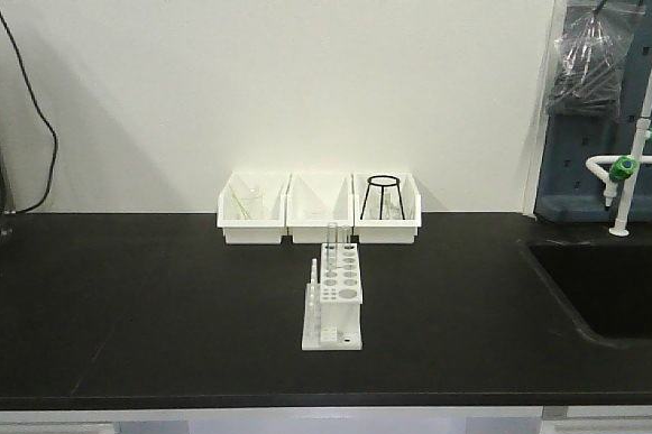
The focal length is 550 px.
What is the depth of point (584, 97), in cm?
129.9
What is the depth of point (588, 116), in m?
1.361
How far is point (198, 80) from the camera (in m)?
1.366
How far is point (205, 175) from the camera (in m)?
1.455
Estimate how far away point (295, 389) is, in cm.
83.3
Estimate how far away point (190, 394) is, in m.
0.828
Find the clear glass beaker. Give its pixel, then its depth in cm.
(248, 188), 145.1 cm
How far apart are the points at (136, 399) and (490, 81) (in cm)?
109.0
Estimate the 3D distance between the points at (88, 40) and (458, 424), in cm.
128.8
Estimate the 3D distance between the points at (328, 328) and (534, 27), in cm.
90.7
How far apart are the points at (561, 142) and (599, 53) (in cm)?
22.0
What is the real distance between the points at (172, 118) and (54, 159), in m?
0.336
